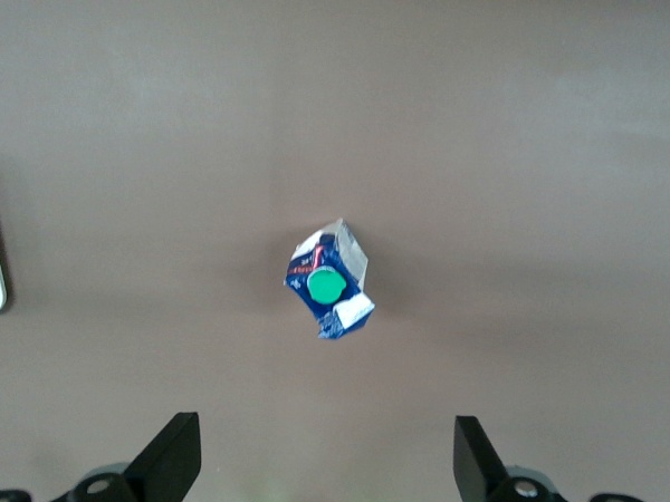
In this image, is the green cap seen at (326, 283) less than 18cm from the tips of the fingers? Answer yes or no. No.
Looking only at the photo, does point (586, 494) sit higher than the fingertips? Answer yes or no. No.
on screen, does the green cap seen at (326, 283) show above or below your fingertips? Above.
